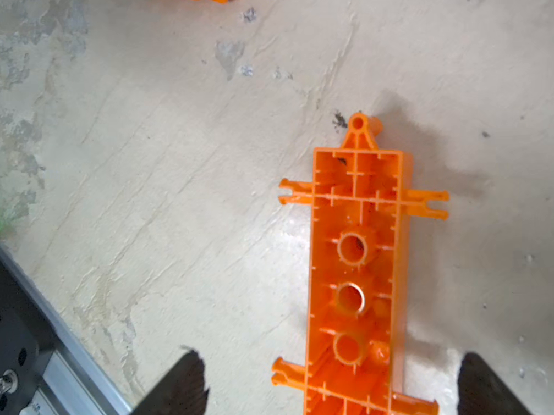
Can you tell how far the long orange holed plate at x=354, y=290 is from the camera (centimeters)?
13.4
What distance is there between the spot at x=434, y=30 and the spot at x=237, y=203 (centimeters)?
10.9
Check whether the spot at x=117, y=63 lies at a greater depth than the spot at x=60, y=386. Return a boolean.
false
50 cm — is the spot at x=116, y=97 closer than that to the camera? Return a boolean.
true
